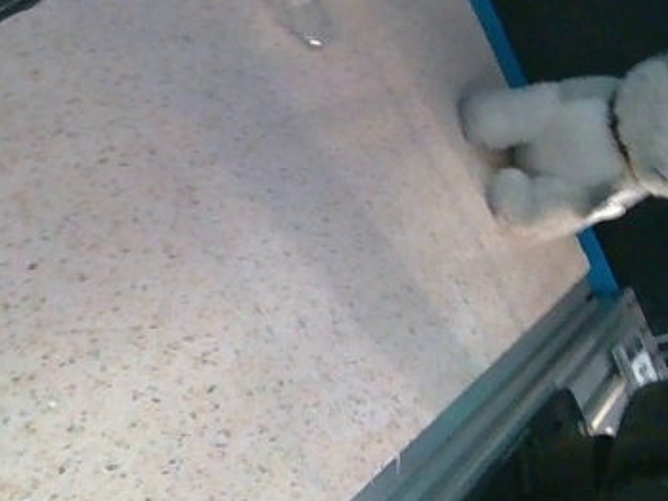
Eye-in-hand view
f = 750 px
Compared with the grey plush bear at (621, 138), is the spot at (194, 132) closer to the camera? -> Yes.
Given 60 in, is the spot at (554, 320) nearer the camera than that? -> Yes.
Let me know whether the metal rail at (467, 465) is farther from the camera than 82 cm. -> No.
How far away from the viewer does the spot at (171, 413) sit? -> 36.7 cm.
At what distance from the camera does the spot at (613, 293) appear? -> 79.1 cm.
